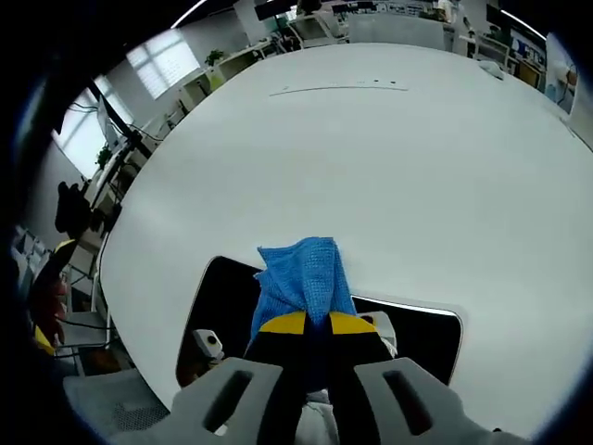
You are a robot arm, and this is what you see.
I'd like the distance from the camera to the spot at (348,150). Round it. -> 21cm
How far is it from the spot at (331,67) over to the blue cloth near (302,281)? Round it. -> 54cm
Which has the larger depth value, the spot at (331,67) or the spot at (283,258)? -> the spot at (331,67)
